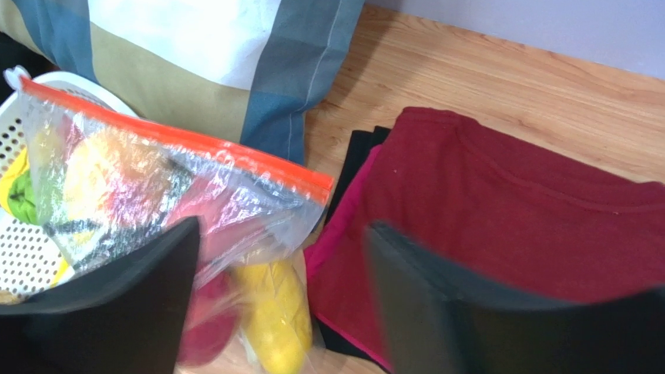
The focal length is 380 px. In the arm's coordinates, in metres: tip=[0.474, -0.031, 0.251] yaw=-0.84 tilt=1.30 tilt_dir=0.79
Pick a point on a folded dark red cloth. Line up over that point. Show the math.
Folded dark red cloth: pixel (531, 202)
Spot straight below the gripper: (332, 292)
Error right in the picture ≈ 0.164 m
Error up in the picture ≈ 0.061 m
Picture right, in the arm's axes = (cos(yaw), sin(yaw)) = (cos(-0.84), sin(-0.84)) = (0.667, -0.745)
Picture up, in the arm's axes = (-sin(yaw), cos(yaw)) = (0.745, 0.667)
Move = error right × picture right + error up × picture up = 0.164 × (0.667, -0.745) + 0.061 × (0.745, 0.667) = (0.155, -0.081) m
Goal = tip + move = (0.474, -0.031) + (0.155, -0.081) = (0.629, -0.112) m
Length of the move = √(0.155² + (-0.081)²) = 0.175 m
Lined up before moving (within 0.02 m)? 0.175 ≥ 0.02, so no
